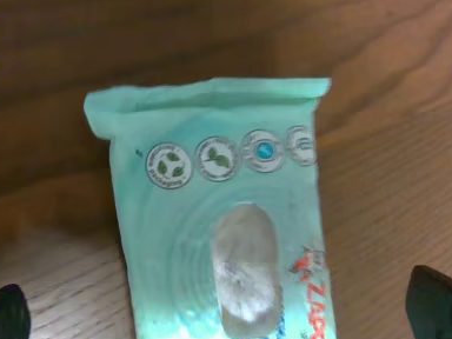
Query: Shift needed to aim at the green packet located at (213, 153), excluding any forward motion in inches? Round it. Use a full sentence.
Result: Centering the claw on the green packet located at (213, 153) means moving it 0 in right and 1 in up.
